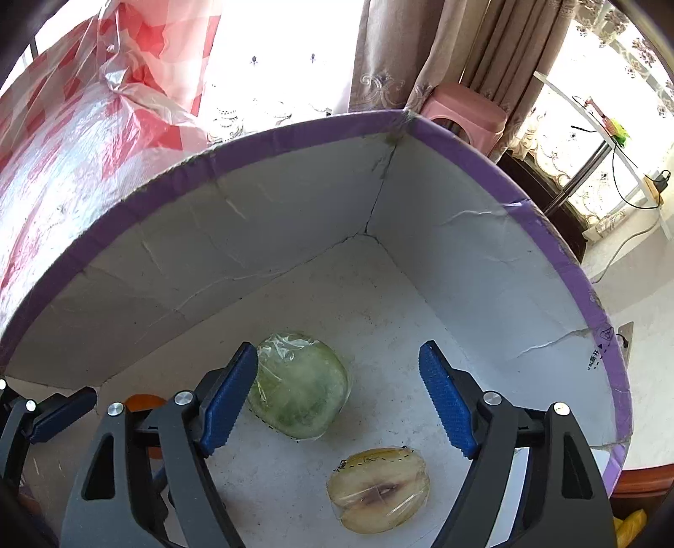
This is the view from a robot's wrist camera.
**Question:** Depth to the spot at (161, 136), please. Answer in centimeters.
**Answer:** 10 cm.

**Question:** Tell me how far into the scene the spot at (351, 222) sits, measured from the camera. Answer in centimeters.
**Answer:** I'd say 19 cm.

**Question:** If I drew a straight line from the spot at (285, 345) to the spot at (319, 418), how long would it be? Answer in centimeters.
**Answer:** approx 4 cm

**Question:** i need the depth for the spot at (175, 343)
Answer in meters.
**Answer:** I'd say 0.16 m.

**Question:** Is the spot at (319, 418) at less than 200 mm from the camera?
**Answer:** yes

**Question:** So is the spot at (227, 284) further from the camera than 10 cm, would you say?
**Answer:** yes

